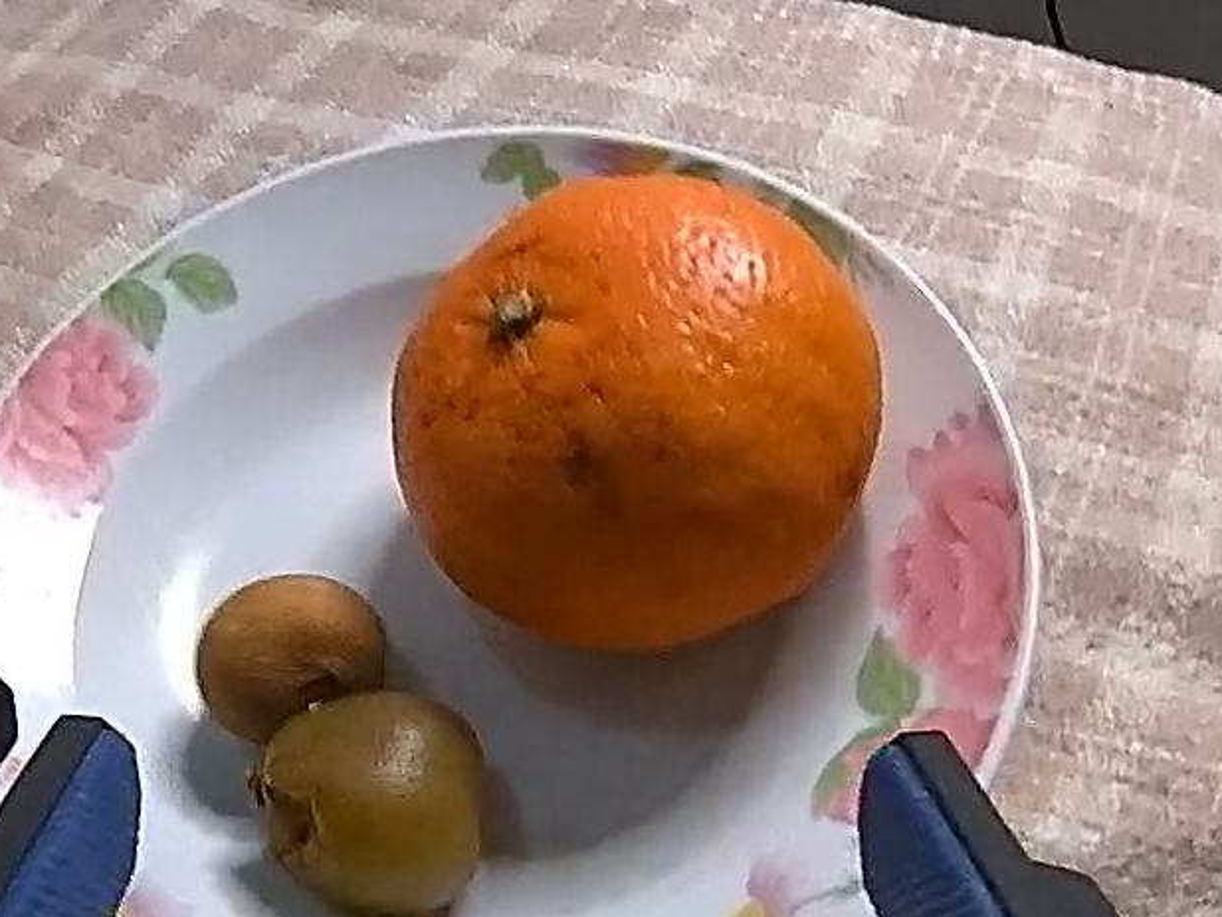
Nearer to camera: the white floral plate, or the small brown fruit at (300, 638)? The small brown fruit.
gripper aperture needed for the large orange at (640, 387) in cm? Around 6.8 cm.
Determine the distance from the small brown fruit at (300, 638) to the large orange at (640, 387). Use cm. Around 6.3 cm.
So how far away from us is the large orange at (640, 387) in this picture in cm? Around 15.3 cm.
